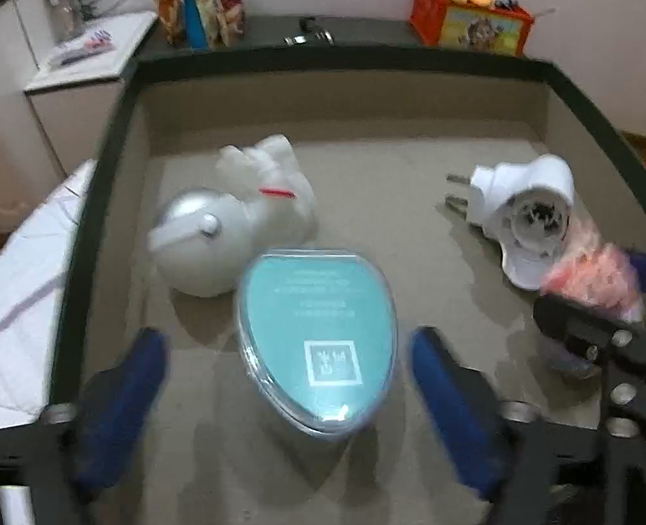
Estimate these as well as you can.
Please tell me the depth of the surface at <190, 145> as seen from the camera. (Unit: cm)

21.9 centimetres.

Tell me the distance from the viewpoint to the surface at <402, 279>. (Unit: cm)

18.2 centimetres.

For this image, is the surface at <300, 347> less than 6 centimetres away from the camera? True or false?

False.

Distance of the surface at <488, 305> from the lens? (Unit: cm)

17.8 centimetres.

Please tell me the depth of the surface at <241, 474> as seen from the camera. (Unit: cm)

13.1 centimetres.

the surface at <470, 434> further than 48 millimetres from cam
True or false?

True.

